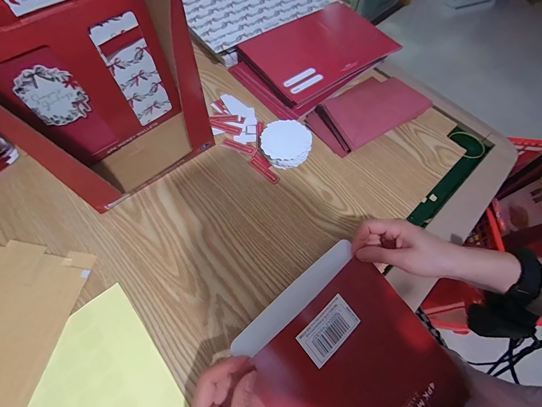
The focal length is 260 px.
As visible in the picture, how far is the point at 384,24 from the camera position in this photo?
5.744 ft

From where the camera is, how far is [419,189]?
15.61 inches

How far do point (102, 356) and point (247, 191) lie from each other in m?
0.266

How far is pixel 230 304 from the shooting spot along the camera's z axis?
319mm

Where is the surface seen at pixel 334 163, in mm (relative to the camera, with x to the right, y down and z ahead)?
(102, -64, 412)

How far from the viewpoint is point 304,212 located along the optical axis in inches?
14.81

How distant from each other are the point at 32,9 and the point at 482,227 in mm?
806

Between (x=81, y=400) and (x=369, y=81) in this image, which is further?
(x=369, y=81)

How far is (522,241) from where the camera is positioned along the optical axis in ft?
1.833

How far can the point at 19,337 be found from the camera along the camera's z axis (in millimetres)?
290

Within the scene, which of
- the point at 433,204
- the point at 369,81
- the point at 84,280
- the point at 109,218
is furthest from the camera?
the point at 369,81

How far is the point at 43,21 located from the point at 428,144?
0.527 metres

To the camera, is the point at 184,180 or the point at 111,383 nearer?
the point at 111,383

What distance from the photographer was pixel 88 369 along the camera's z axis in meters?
0.285

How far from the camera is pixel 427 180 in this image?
1.316ft

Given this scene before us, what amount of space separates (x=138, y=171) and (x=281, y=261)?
0.252 m

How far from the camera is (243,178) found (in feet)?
1.305

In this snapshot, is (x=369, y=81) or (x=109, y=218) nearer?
(x=109, y=218)

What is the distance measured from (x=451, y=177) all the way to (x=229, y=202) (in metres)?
0.353

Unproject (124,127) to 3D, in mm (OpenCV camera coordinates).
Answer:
(-216, -112, 380)

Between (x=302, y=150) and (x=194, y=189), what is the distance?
17.4 centimetres

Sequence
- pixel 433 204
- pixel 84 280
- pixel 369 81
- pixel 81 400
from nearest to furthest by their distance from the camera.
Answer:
pixel 81 400
pixel 84 280
pixel 433 204
pixel 369 81

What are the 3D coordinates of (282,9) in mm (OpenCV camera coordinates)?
(21, -373, 493)
